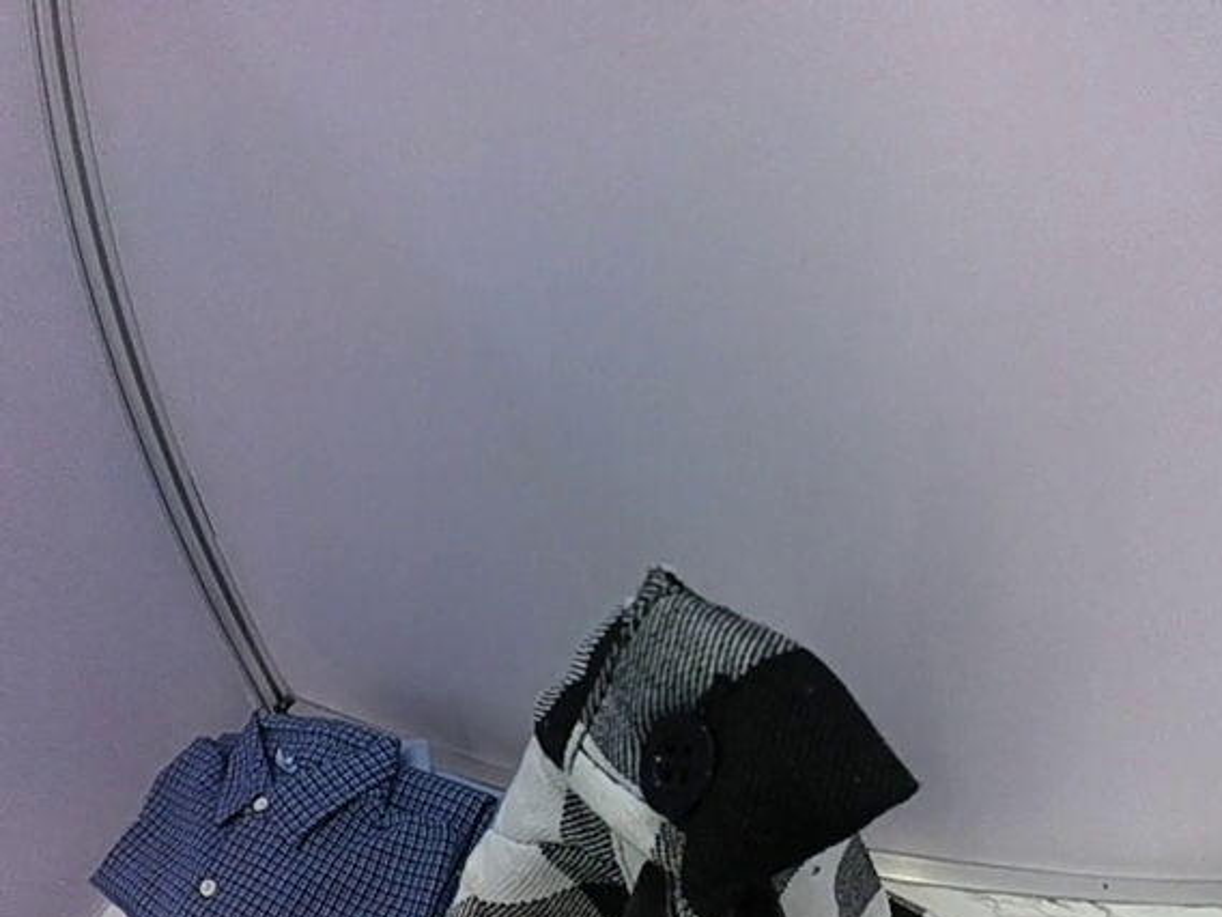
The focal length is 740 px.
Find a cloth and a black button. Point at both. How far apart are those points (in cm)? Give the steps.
Cloth: pixel (289, 859), depth ≈ 41.8 cm
Black button: pixel (676, 758), depth ≈ 8.3 cm
Difference in the image plane ≈ 33.1 cm
Depth difference = 41.8 − 8.3 = 33.5 cm
Distance = √(difference in the image plane² + depth difference²) = √(33.1² + 33.5²) = 47.1 cm
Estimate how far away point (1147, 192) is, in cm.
24.5
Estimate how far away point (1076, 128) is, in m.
0.24
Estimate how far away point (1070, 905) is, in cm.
41.2
